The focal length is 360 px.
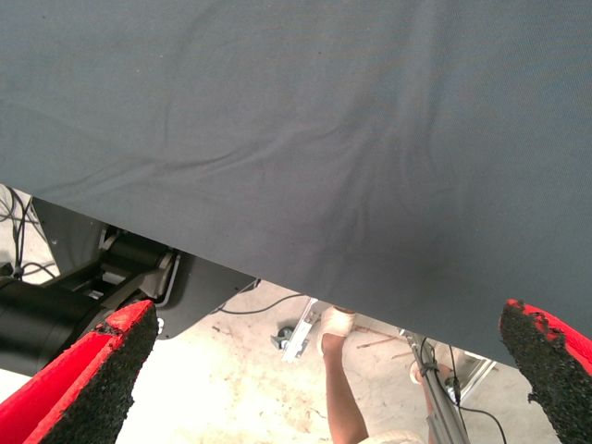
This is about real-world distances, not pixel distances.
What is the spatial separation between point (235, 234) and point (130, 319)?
20.7cm

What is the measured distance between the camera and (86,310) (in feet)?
1.72

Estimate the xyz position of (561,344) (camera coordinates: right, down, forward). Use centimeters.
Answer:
(5.6, 2.7, 7.6)

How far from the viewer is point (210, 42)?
0.24m

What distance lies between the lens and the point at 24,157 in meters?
0.27

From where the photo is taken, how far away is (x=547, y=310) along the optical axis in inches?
12.04

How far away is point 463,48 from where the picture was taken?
23.3 cm

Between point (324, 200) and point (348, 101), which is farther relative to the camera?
point (324, 200)

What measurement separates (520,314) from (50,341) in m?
0.56

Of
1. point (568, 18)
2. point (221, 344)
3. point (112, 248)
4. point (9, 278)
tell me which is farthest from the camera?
point (221, 344)

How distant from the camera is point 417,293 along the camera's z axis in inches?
11.99

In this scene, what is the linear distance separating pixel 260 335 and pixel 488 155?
3.435ft

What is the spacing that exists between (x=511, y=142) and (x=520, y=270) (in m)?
0.11

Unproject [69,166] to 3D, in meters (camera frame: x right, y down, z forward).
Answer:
(-0.178, -0.040, 0.270)

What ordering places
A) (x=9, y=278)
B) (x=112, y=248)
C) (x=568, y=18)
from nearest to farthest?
1. (x=568, y=18)
2. (x=9, y=278)
3. (x=112, y=248)

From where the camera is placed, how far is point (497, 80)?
23.9 centimetres

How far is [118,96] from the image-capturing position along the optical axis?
251mm

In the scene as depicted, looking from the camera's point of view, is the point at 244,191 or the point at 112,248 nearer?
the point at 244,191

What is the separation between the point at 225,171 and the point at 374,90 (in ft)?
0.40

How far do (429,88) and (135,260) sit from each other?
76.0 centimetres

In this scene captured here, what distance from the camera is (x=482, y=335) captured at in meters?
0.32

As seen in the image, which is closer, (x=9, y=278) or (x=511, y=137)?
(x=511, y=137)

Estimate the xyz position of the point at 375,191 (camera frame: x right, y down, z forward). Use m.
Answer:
(0.056, -0.020, 0.272)
